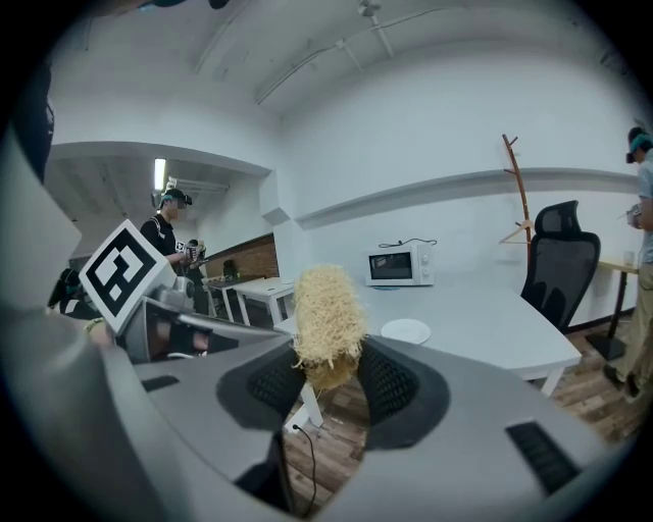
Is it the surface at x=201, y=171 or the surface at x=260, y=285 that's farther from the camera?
The more distant is the surface at x=201, y=171.
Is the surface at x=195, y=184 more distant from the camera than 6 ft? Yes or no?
yes
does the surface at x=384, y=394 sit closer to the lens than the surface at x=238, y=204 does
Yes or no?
yes
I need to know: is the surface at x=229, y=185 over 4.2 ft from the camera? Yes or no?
yes
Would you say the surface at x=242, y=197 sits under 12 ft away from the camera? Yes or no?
yes
